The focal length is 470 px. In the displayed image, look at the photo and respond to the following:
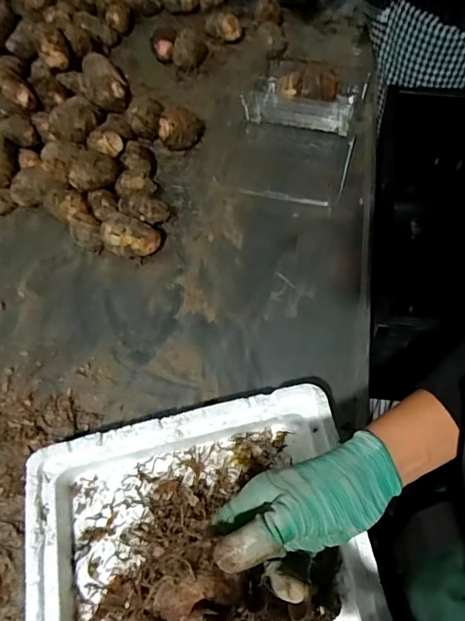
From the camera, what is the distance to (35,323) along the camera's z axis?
613 mm

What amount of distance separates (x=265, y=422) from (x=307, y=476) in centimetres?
17.6

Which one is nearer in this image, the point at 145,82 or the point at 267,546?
the point at 267,546

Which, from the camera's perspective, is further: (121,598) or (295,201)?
(295,201)

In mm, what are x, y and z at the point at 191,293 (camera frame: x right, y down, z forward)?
(-45, -12, 603)

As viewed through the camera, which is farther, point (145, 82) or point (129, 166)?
point (145, 82)

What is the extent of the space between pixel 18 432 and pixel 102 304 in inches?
6.88

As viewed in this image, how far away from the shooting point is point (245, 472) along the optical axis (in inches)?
17.91

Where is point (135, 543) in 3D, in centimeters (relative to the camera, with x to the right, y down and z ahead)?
(-9.1, 22.7, 43.9)

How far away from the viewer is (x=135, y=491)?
0.47m

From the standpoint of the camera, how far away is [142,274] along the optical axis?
627 mm

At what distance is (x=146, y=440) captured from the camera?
1.521 feet

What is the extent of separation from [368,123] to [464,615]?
2.046 ft

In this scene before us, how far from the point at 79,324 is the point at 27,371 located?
0.08m

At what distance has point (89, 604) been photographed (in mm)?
417

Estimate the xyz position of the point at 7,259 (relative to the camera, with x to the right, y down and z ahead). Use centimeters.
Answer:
(-28.0, -5.3, 67.2)

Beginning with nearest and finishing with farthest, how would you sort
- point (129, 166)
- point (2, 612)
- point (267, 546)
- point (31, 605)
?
point (267, 546) → point (31, 605) → point (2, 612) → point (129, 166)

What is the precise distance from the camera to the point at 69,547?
1.442 ft

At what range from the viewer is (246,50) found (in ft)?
2.72

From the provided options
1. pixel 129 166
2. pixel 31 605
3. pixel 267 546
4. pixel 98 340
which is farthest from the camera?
pixel 129 166

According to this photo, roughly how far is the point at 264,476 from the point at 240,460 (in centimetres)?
15.8

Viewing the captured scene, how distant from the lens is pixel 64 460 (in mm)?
466

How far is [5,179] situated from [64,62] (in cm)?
20.7
